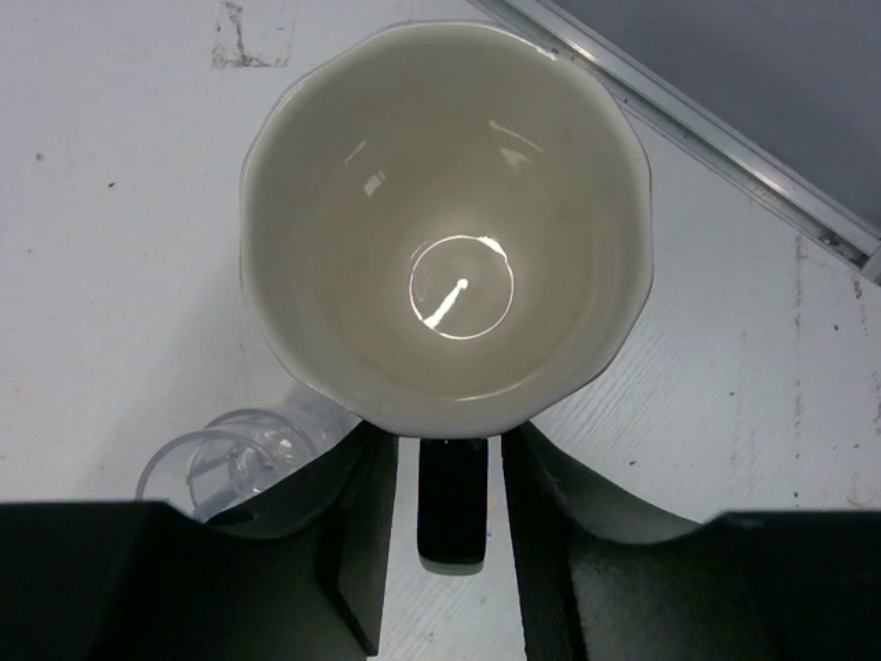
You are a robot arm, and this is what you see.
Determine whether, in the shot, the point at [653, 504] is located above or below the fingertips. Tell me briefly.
The point at [653, 504] appears below the fingertips in the shot.
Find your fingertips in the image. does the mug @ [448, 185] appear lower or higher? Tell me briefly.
In the image, the mug @ [448, 185] appears higher than the fingertips.
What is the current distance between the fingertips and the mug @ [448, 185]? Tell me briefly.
5.8 centimeters from the fingertips.
